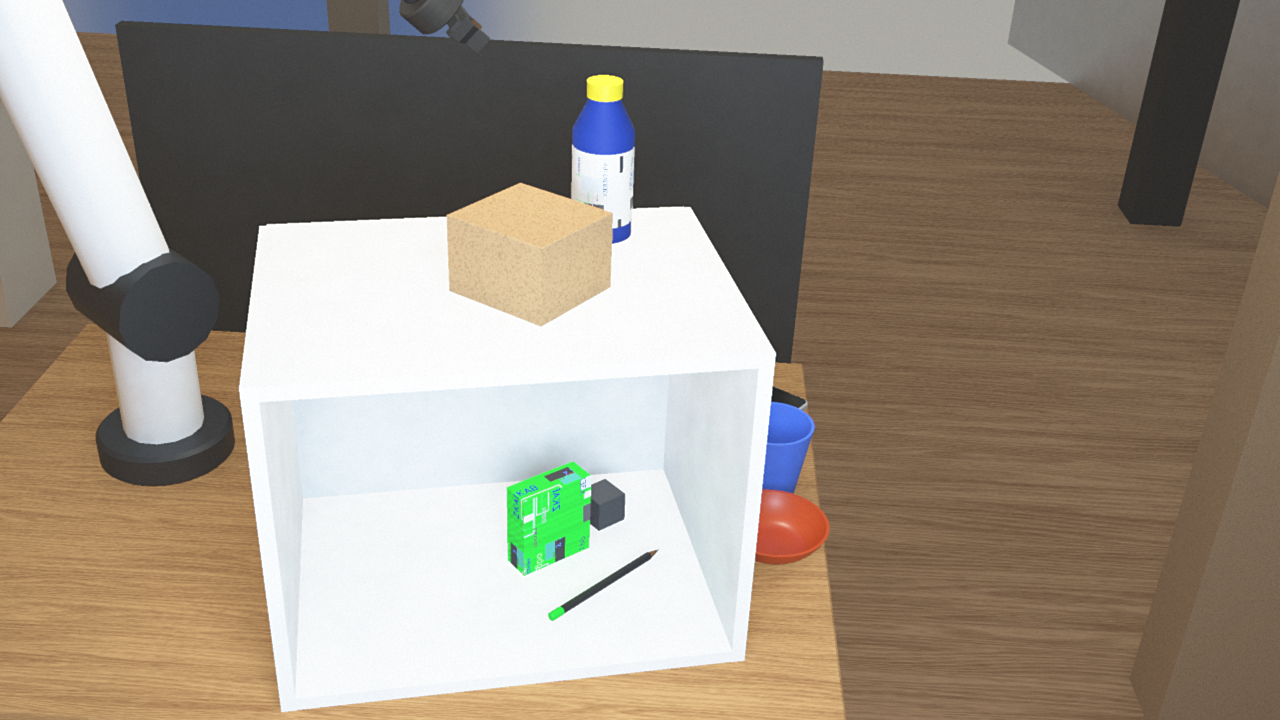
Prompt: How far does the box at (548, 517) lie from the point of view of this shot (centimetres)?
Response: 118

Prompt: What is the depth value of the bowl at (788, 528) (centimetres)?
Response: 129

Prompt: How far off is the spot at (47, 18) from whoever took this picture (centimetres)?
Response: 108

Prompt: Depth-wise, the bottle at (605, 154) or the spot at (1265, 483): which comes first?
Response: bottle at (605, 154)

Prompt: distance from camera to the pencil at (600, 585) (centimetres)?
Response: 118

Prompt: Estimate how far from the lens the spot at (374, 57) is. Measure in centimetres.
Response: 167

